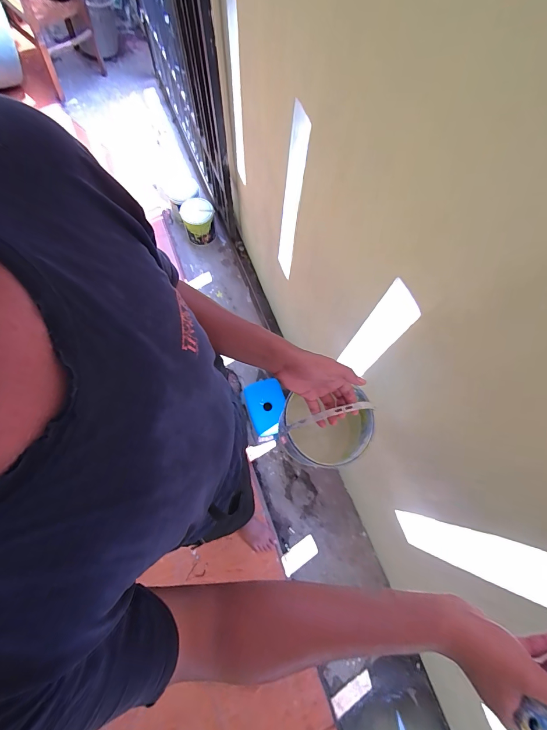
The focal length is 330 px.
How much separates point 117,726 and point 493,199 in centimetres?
208.2

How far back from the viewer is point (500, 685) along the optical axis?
0.301m

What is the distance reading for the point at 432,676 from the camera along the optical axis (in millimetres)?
1233

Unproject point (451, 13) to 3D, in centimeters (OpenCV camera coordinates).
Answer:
(24.2, -47.9, 44.4)

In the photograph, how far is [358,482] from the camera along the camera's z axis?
4.623ft

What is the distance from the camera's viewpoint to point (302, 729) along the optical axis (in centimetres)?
118.5

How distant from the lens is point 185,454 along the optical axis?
0.285 metres

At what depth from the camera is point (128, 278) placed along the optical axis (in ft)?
0.831

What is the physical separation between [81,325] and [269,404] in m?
1.264

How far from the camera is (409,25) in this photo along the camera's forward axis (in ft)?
1.632

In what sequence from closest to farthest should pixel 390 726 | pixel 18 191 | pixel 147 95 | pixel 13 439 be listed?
pixel 13 439, pixel 18 191, pixel 390 726, pixel 147 95

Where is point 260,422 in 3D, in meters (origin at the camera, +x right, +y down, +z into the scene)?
(-0.055, 0.250, 1.422)

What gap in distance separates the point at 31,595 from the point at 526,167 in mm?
815

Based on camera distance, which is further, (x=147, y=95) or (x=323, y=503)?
(x=147, y=95)

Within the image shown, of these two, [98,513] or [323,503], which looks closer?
[98,513]

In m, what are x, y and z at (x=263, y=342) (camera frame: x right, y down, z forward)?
(-0.015, -0.034, 0.487)

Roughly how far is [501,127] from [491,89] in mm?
60

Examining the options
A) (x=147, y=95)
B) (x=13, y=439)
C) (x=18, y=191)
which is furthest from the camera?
(x=147, y=95)

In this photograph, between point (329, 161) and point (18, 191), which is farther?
point (329, 161)

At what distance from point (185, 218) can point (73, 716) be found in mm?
1765

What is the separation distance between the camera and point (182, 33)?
1.128 m

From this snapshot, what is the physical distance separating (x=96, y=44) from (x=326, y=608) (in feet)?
8.815

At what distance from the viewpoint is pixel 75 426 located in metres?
0.190
